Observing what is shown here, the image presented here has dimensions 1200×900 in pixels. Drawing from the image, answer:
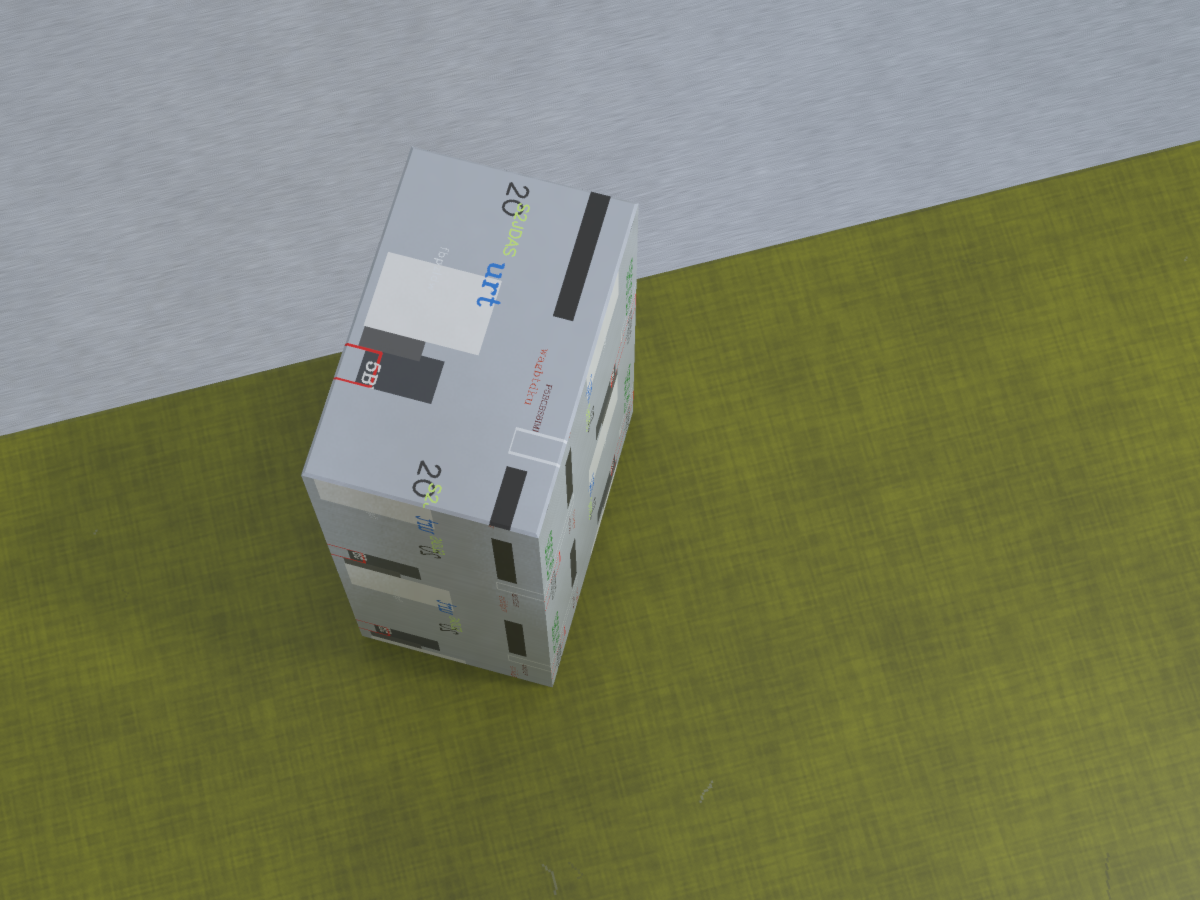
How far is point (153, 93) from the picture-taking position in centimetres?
185.0

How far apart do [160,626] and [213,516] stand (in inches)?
1.49

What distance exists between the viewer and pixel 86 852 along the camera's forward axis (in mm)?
717

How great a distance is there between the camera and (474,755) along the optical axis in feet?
2.381

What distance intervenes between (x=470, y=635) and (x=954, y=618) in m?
0.151

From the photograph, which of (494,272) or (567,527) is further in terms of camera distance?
(567,527)

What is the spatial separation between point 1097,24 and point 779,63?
248 millimetres

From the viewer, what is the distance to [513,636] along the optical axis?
685 mm

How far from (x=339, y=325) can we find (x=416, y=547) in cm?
117.8

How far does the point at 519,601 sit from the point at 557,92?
1.242 m

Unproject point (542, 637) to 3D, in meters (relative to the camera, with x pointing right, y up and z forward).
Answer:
(-0.016, -0.052, 0.677)

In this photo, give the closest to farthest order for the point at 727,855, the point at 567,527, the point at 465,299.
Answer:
the point at 465,299 < the point at 567,527 < the point at 727,855

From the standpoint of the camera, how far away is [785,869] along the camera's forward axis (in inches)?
28.13

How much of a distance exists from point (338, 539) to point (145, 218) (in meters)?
1.225

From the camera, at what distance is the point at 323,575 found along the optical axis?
0.744 m

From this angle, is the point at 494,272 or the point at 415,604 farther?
the point at 415,604

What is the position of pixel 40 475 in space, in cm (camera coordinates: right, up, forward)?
(-17.4, -0.8, 75.5)

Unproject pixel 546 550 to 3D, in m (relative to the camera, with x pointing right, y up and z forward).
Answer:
(-0.013, -0.025, 0.612)

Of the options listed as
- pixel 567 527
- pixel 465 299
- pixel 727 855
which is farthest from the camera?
pixel 727 855

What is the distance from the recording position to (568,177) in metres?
1.826

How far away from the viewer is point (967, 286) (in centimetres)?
77.5

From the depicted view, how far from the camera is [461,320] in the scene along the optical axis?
1.980 feet

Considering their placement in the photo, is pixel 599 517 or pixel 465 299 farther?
pixel 599 517
